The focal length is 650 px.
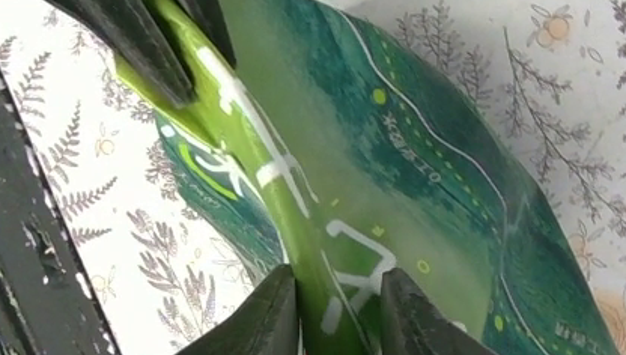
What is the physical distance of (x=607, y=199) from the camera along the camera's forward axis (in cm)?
31.2

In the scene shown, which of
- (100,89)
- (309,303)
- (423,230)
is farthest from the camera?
(100,89)

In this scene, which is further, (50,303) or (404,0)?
(50,303)

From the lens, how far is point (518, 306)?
19.4 cm

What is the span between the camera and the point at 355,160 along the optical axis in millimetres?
178

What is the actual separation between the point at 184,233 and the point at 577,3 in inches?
8.87

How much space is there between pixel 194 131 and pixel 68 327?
240mm

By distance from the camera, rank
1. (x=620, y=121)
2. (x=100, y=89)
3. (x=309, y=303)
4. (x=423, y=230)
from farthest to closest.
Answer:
(x=100, y=89) > (x=620, y=121) > (x=423, y=230) > (x=309, y=303)

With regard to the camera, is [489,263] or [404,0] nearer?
[489,263]

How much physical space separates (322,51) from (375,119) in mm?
25

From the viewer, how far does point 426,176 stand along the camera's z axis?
190 mm

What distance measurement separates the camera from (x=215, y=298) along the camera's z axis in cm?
34.4

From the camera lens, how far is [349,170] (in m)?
0.17

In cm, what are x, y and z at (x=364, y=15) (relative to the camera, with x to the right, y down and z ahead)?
(2.5, -7.8, 31.8)

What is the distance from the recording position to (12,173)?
35.0 cm

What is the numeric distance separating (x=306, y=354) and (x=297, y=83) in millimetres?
75

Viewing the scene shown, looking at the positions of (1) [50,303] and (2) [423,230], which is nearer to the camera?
(2) [423,230]

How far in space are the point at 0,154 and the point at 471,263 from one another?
0.27 m

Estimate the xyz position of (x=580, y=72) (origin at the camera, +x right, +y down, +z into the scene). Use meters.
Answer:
(0.128, -0.050, 0.307)

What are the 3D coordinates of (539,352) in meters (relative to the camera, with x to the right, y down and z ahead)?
(0.068, 0.053, 0.191)

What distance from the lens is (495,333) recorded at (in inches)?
7.11

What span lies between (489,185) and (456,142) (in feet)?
0.06

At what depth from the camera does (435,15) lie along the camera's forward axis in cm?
31.3
